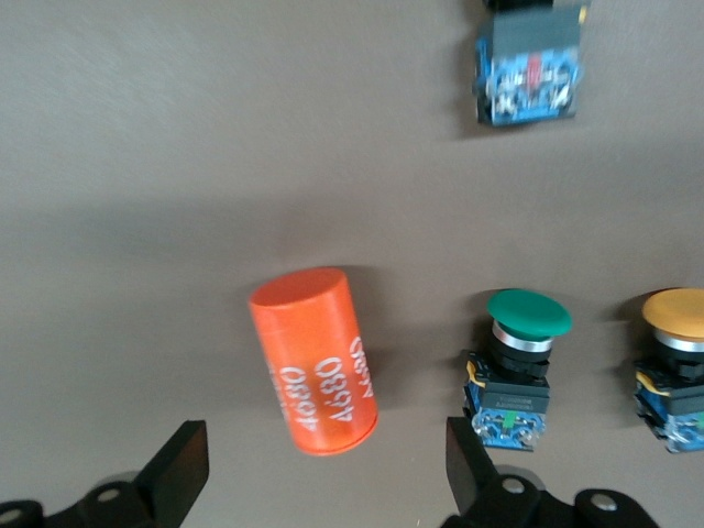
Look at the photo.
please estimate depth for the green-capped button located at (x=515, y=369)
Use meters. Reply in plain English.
The distance from the camera to the green-capped button located at (x=515, y=369) is 0.203 m.
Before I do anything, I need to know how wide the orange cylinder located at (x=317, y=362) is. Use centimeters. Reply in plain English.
For the orange cylinder located at (x=317, y=362), the width is 4.5 cm.
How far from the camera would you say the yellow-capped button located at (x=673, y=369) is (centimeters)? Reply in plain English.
From the lens, the yellow-capped button located at (x=673, y=369) is about 20.6 cm away.
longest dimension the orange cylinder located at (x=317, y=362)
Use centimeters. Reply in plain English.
Based on the photo, the length of the orange cylinder located at (x=317, y=362) is estimated at 9.0 cm.
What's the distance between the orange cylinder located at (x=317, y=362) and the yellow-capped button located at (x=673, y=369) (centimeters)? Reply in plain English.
The vector from the orange cylinder located at (x=317, y=362) to the yellow-capped button located at (x=673, y=369) has a length of 17.3 cm.
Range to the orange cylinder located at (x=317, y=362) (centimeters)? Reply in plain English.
The orange cylinder located at (x=317, y=362) has a depth from the camera of 18.8 cm.
